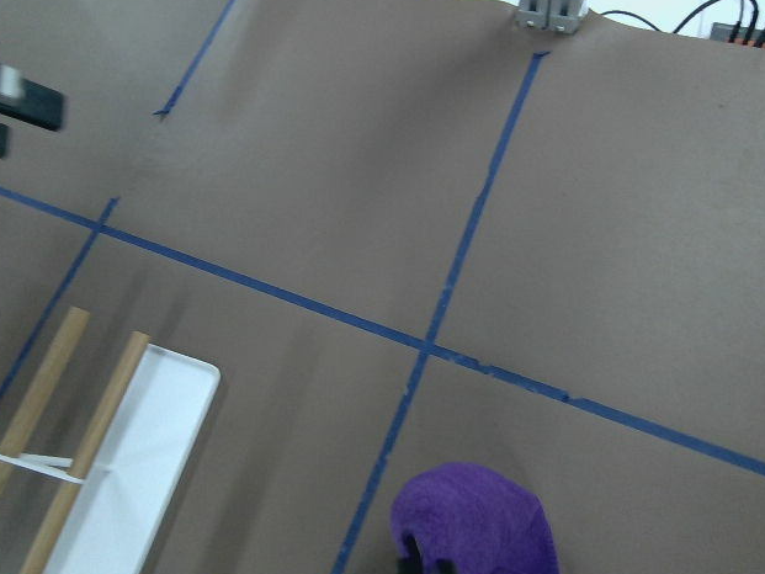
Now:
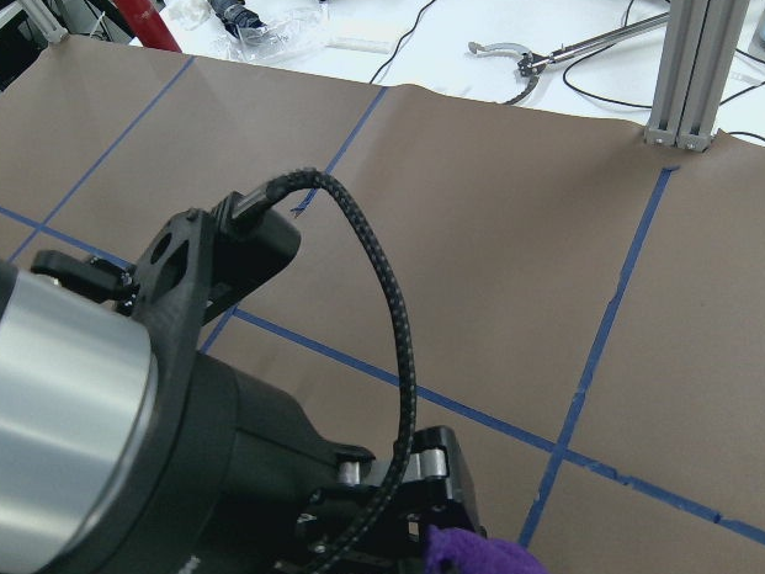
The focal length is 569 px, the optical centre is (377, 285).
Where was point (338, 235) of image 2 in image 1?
[206, 140]
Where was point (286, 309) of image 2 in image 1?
[155, 224]
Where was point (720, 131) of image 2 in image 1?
[590, 11]
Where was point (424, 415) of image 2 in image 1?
[298, 324]
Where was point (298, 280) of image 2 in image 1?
[166, 191]
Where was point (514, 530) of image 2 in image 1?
[384, 423]
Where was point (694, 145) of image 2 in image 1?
[563, 27]
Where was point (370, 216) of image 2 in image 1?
[240, 116]
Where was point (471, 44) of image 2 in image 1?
out of view
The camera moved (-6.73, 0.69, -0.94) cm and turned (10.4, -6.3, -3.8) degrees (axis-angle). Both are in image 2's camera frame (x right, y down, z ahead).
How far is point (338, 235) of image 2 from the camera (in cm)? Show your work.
Match in image 1: (206, 140)
Lens distortion: small
Without the rotation = (206, 140) rotated by (-10.4, 6.3, 3.8) degrees = (282, 240)
Parallax in x = 282 - 338 = -56 px
Pixels from centre = 282 - 377 = -95 px
Depth = (focal length × move right - pixels from centre × move ahead) / parallax = (569 × (-6.73) - (-95) × (-0.94)) / (-56) = (-3829.37 - 89.3) / (-56) = -3918.67 / (-56) = 70.0 cm
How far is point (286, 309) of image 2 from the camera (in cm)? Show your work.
Match in image 1: (155, 224)
Lens distortion: small
Without the rotation = (155, 224) rotated by (-10.4, 6.3, 3.8) degrees = (226, 316)
Parallax in x = 226 - 286 = -60 px
Pixels from centre = 226 - 377 = -151 px
Depth = (focal length × move right - pixels from centre × move ahead) / parallax = (569 × (-6.73) - (-151) × (-0.94)) / (-60) = (-3829.37 - 141.94) / (-60) = -3971.31 / (-60) = 66.2 cm
